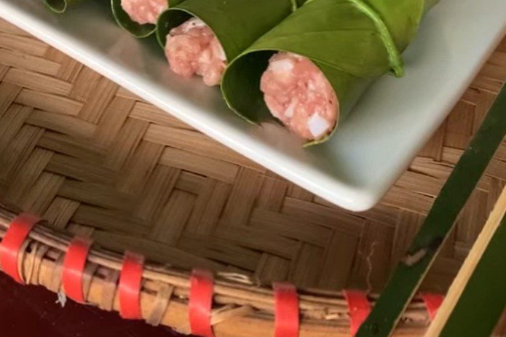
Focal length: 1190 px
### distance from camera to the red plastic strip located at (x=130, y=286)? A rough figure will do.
about 31 cm

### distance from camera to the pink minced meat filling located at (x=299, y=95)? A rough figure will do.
about 32 cm

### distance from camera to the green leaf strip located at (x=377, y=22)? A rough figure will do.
about 33 cm

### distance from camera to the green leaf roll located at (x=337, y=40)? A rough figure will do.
about 32 cm

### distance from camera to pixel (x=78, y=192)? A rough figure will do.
about 34 cm

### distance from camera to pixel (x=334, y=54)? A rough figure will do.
about 32 cm

